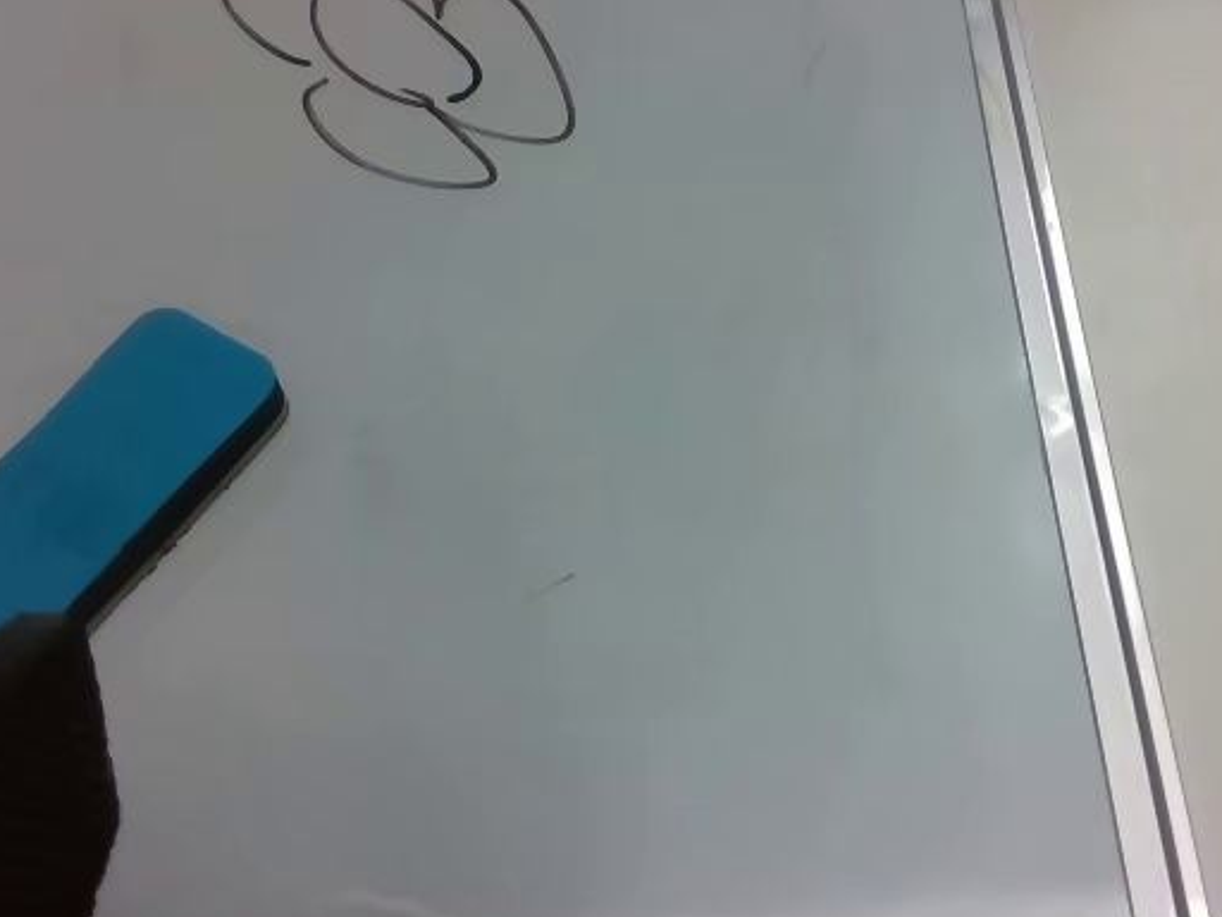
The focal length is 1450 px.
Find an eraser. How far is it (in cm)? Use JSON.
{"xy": [89, 483], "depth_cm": 40.7}
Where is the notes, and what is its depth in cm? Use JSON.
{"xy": [397, 48], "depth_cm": 54.9}
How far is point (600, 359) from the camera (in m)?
0.461
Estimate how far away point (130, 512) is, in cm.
40.2
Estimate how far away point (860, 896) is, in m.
0.363
